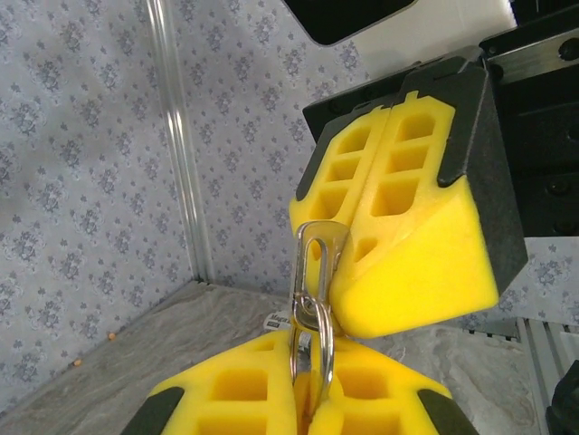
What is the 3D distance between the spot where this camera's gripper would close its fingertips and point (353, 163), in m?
0.053

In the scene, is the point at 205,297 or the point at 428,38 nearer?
the point at 428,38

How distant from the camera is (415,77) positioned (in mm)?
108

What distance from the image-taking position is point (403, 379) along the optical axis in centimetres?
6.5

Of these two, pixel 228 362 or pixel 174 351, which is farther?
pixel 174 351

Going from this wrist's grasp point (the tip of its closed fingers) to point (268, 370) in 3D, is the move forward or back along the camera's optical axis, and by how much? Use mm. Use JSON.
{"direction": "back", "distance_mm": 23}

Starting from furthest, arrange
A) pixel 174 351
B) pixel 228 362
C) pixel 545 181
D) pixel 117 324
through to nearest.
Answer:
pixel 117 324 → pixel 174 351 → pixel 545 181 → pixel 228 362

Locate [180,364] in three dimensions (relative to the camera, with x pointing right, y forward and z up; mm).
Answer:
(-196, 611, -253)

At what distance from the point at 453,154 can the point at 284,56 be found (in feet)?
2.251

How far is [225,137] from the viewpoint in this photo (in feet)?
2.647

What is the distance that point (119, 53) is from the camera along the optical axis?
70.0 cm

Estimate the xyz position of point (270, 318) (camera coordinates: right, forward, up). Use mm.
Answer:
(-45, 665, -188)

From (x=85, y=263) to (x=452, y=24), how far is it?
0.724 metres

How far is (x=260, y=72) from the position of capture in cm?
72.4

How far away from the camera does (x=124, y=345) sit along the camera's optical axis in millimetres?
671

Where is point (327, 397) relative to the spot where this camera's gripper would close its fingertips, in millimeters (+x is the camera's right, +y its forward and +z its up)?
(4, -32, 4)

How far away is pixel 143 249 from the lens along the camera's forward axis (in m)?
0.790

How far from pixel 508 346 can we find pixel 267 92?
2.121 feet

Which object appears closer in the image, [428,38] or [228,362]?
[228,362]

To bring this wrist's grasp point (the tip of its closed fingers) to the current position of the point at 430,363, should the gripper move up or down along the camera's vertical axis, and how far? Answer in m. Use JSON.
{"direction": "down", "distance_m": 0.199}

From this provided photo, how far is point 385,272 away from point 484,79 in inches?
2.19

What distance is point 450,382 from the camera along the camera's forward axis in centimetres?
52.8

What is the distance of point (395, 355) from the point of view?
59.1 cm

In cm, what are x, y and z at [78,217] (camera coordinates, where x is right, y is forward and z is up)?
(-39.8, 65.0, 0.0)

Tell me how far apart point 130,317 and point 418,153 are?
2.680 feet

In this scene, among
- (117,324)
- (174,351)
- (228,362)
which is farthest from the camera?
(117,324)

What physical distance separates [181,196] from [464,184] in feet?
2.838
